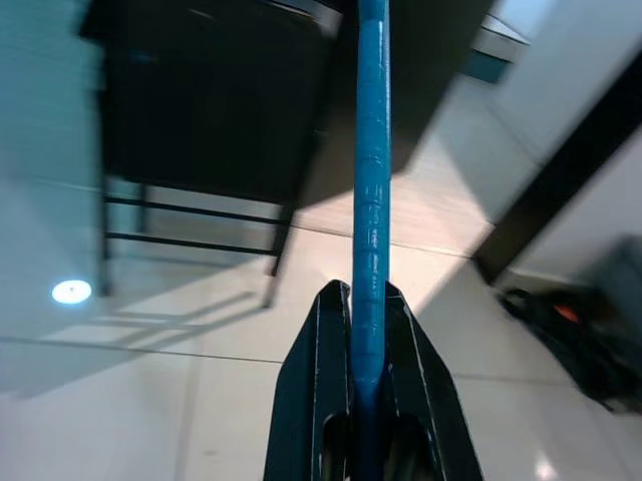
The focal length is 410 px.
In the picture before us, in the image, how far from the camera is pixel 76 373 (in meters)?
0.83

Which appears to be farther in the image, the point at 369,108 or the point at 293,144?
the point at 293,144

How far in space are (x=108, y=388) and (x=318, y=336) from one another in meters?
0.91

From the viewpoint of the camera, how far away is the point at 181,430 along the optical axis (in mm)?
814

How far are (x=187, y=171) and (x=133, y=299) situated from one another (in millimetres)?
360

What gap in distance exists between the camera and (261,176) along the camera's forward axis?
85.7cm

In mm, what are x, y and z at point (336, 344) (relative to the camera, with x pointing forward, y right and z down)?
(78, 2, 20)

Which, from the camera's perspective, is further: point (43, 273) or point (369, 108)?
point (43, 273)

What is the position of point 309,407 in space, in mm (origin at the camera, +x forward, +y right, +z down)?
(71, -3, 29)

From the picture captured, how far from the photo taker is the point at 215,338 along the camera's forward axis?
965 mm

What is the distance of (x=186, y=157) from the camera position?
81.0 cm

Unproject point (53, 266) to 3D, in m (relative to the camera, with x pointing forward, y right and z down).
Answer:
(0.957, -0.637, 0.063)

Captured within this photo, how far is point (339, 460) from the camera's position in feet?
0.22

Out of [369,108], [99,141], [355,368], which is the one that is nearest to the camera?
[355,368]

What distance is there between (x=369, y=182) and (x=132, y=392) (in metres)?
0.90

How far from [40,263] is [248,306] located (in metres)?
0.49

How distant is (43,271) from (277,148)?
620 millimetres

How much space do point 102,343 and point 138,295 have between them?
139 millimetres

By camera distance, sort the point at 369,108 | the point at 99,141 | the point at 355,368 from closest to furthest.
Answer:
1. the point at 355,368
2. the point at 369,108
3. the point at 99,141

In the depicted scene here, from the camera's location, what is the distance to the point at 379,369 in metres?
0.07

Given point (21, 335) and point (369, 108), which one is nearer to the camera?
point (369, 108)

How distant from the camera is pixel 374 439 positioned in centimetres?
7.0

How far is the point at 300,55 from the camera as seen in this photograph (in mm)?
777
